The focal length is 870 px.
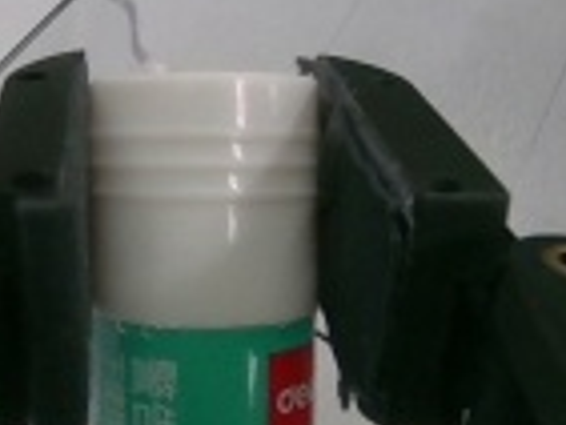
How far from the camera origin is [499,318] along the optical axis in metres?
0.082

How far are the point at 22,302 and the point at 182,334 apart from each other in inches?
0.91

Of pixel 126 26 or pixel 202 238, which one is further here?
pixel 126 26

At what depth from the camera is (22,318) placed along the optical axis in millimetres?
79

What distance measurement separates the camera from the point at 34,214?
7.7 cm

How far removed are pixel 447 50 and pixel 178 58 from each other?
0.122 m

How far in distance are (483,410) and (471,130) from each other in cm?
29.9

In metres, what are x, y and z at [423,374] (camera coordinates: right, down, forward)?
(0.013, 0.016, 0.088)

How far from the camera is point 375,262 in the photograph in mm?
88

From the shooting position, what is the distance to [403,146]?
9.0 cm

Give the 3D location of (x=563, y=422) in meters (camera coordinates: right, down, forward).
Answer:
(0.020, 0.016, 0.069)

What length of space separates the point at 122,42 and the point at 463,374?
27.8cm

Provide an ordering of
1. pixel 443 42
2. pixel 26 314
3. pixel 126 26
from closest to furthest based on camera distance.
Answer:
pixel 26 314 < pixel 126 26 < pixel 443 42

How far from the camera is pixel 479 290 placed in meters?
0.085

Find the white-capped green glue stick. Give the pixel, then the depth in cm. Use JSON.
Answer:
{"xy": [202, 334], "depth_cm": 9.7}

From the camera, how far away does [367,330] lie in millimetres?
90

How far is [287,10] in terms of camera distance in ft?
1.240
